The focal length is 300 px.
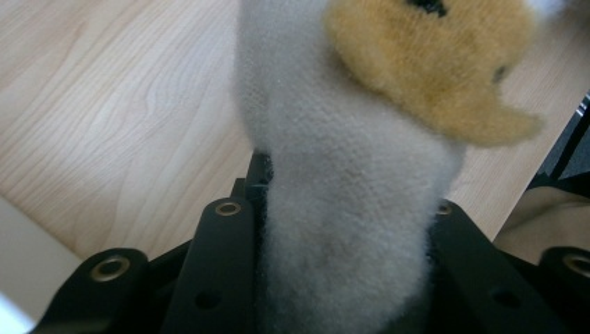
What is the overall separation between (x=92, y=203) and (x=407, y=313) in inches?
8.66

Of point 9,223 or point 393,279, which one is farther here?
point 9,223

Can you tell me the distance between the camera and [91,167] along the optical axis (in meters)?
0.212

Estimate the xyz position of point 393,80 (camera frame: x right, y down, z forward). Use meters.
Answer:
(0.020, -0.018, 0.061)

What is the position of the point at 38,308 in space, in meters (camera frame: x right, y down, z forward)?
(-0.111, 0.061, 0.129)

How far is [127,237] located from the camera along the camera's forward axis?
0.210 metres

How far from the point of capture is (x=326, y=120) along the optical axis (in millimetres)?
66

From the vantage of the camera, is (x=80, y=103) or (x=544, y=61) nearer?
(x=80, y=103)

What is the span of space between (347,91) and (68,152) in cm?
22.5

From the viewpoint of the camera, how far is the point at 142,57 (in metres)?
0.226

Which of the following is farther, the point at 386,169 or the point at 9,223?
the point at 9,223

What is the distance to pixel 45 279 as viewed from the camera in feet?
0.497

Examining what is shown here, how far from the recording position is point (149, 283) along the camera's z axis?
0.064m

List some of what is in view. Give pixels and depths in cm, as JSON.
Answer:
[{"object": "grey-white fabric", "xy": [348, 230], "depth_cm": 6.7}]

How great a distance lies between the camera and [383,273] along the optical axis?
0.066 meters

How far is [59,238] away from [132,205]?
0.051 meters

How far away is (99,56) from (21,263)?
15.0cm

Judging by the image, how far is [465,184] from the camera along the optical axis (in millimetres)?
250
